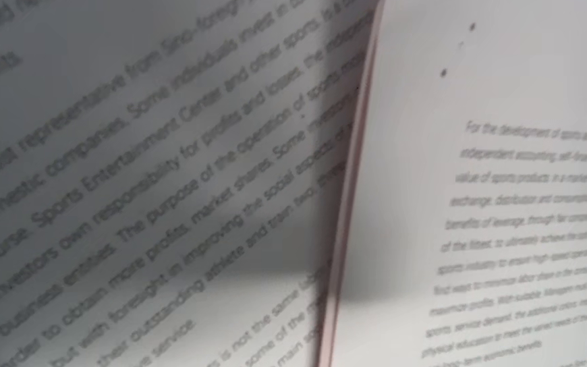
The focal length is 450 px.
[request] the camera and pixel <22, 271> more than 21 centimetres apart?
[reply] No.
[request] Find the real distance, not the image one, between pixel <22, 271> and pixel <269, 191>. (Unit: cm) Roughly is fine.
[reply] 6 centimetres
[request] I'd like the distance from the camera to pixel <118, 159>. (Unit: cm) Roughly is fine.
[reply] Estimated at 10 centimetres.
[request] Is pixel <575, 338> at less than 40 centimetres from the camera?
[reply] Yes.
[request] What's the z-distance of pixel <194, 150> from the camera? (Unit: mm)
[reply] Roughly 102 millimetres.
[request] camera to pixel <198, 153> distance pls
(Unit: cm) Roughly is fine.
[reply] 10 centimetres from the camera.
